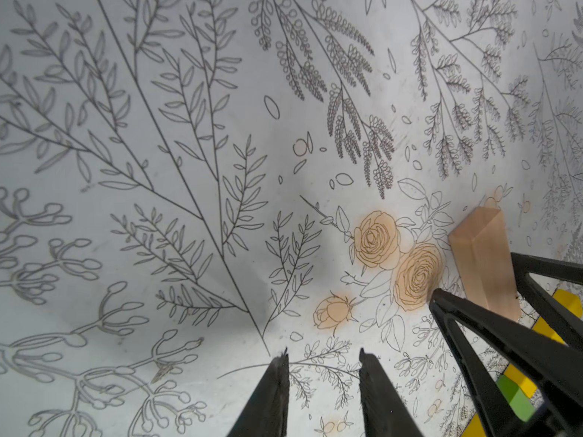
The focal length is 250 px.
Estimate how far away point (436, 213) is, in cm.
13.8
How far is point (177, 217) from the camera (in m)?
0.085
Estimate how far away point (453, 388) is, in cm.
18.6
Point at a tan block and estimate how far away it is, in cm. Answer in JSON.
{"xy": [478, 238], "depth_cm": 13.7}
